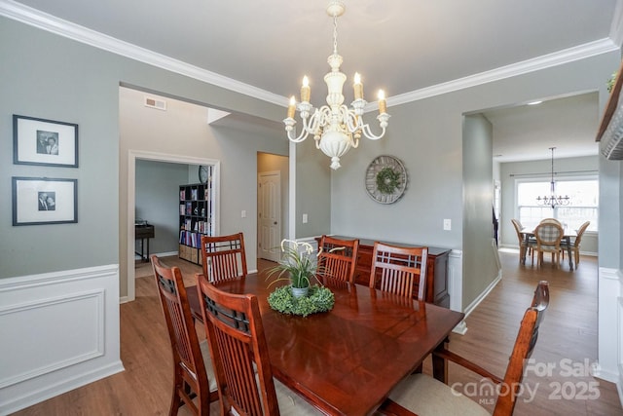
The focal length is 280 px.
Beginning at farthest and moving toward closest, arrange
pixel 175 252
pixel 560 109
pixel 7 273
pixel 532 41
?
pixel 175 252 → pixel 560 109 → pixel 532 41 → pixel 7 273

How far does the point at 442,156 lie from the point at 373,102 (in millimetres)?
1083

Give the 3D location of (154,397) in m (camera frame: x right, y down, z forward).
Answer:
(-1.11, 1.34, 1.99)

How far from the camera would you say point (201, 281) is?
1111 millimetres

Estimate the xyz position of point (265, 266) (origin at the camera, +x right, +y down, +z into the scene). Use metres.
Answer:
(-0.95, 1.20, 5.78)

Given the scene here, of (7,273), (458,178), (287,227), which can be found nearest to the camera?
(7,273)

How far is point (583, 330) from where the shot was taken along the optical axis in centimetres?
303

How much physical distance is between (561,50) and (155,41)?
129 inches

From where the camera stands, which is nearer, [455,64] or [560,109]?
[455,64]

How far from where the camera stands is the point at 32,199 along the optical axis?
6.28ft

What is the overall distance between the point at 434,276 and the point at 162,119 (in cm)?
413

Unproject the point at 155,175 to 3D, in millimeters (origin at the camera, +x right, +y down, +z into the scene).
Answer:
(-3754, -772, 6766)

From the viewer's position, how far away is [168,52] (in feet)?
7.80

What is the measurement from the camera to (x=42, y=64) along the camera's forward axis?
1953mm

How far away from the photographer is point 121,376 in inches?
87.0

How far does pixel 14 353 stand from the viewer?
186 cm

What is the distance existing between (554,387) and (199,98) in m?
3.84

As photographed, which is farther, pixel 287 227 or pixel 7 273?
pixel 287 227

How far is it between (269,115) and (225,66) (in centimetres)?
77

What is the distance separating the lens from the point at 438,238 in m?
3.13

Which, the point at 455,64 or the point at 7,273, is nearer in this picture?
the point at 7,273

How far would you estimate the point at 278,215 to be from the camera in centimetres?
596

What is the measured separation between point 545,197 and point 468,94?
7043mm
